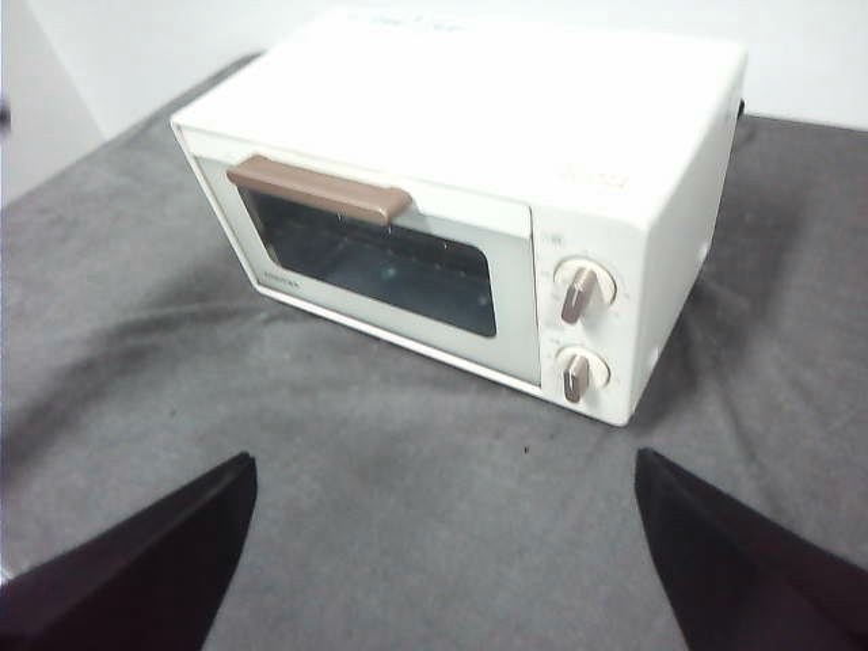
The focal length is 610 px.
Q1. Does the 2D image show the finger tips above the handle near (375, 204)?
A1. no

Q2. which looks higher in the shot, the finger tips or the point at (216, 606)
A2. the finger tips

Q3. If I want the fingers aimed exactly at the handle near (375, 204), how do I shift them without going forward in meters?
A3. left 0.043 metres; up 0.005 metres

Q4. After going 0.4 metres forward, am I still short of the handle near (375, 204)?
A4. no

